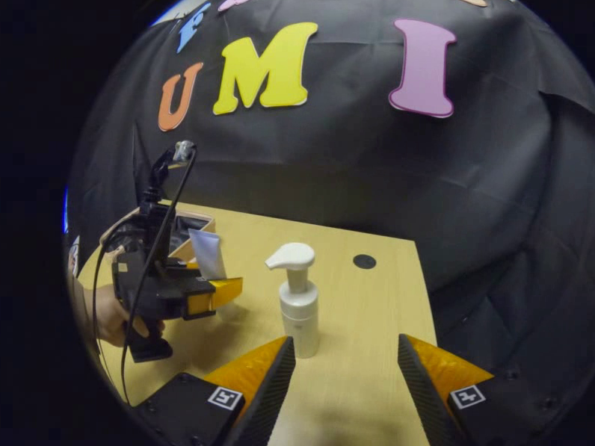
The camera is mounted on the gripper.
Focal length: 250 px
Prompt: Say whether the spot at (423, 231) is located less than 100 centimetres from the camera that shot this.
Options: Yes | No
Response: Yes

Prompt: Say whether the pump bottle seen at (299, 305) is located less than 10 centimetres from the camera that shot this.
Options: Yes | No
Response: No

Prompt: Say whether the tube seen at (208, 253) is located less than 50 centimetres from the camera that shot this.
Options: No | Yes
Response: Yes

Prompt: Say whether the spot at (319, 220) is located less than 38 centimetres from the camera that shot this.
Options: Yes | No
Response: No

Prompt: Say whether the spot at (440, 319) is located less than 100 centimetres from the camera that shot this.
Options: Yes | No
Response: Yes

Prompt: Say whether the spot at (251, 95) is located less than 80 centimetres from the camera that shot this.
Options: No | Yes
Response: Yes

